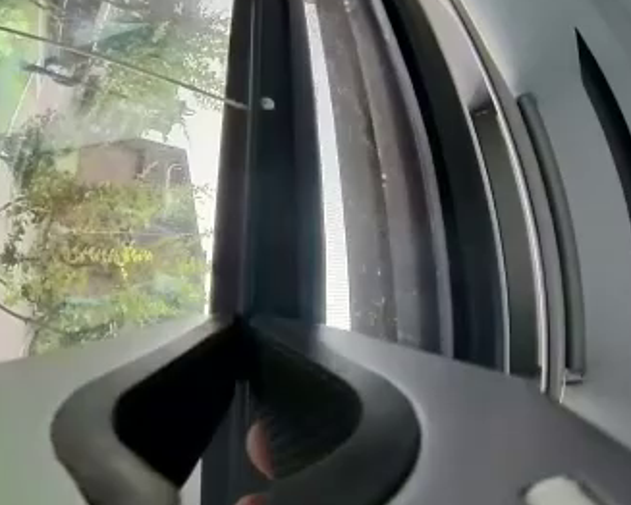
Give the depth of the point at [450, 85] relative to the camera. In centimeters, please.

Roughly 26.7 cm from the viewpoint.

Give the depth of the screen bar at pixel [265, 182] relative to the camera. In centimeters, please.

Roughly 11.9 cm from the viewpoint.

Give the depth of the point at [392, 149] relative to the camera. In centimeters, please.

Roughly 27.8 cm from the viewpoint.

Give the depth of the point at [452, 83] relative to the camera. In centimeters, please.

Roughly 26.8 cm from the viewpoint.

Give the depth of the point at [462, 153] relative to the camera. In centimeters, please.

Roughly 26.0 cm from the viewpoint.

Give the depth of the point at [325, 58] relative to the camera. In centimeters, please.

Roughly 33.2 cm from the viewpoint.

